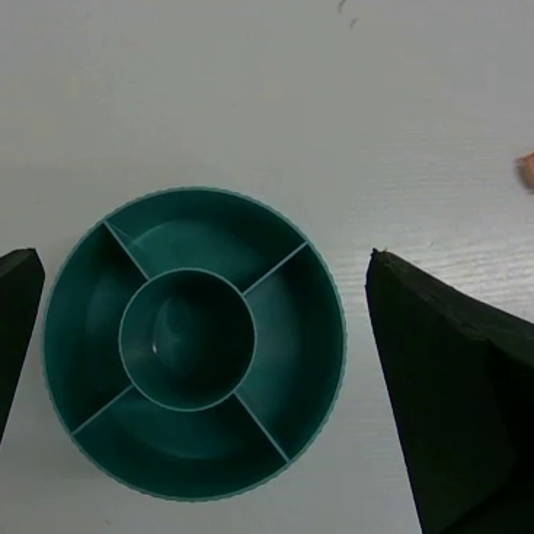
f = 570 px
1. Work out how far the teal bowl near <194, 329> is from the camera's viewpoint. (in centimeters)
~33.3 cm
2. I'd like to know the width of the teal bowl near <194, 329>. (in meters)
~0.147 m
